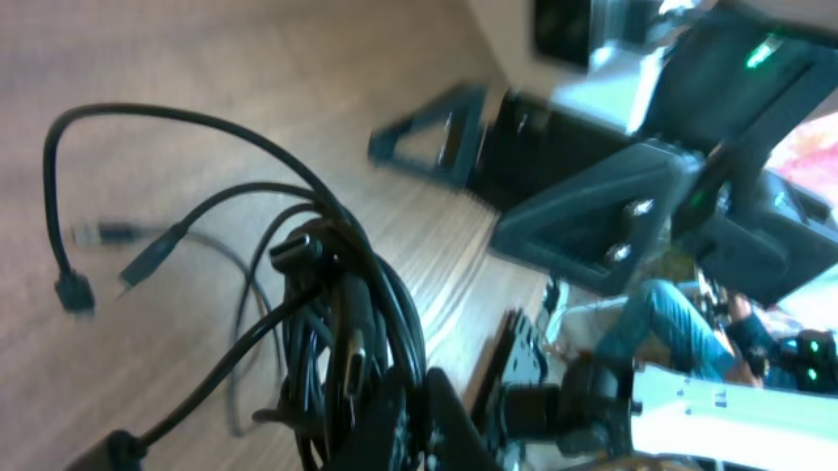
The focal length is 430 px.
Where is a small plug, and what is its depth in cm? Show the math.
Position in the image: (73, 289)
Edge pixels: (74, 271), (74, 313)
Apparent span = 313 − 271 = 42 px
Physical span ≈ 2.4 cm
Depth = focal length × physical span ÷ apparent span = 430 × 2.4 ÷ 42 = 24.6 cm
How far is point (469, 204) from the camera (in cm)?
58.3
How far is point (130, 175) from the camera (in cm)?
27.7
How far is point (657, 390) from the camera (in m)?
0.37
